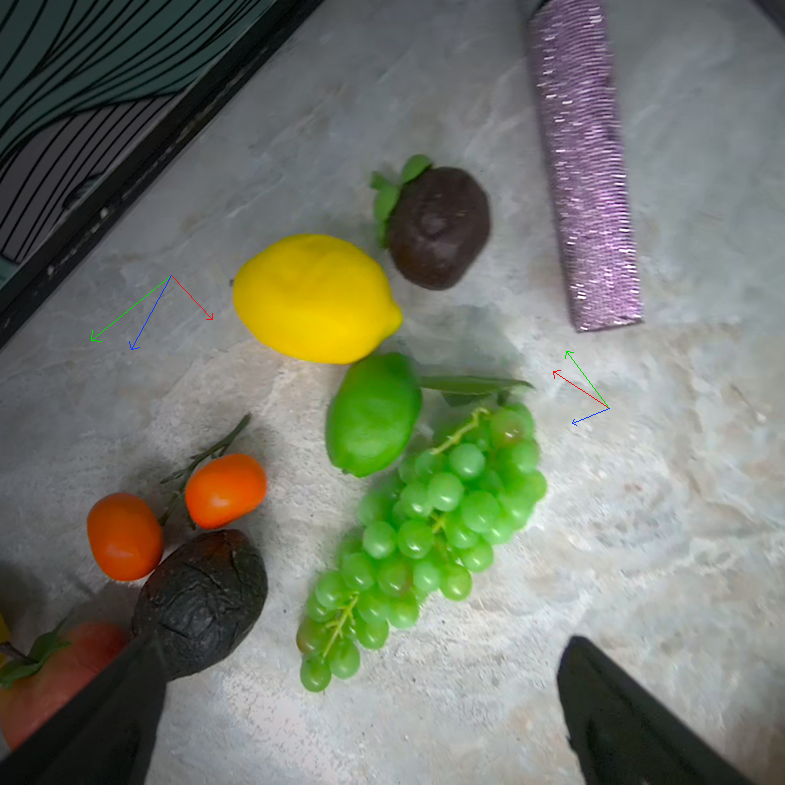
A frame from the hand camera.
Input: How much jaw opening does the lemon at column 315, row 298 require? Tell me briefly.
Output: Around 2.7 inches, I'd say.
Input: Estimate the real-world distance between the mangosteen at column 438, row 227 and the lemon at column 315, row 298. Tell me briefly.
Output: approx 2.9 inches
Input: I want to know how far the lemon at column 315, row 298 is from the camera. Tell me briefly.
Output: 8.3 inches or so.
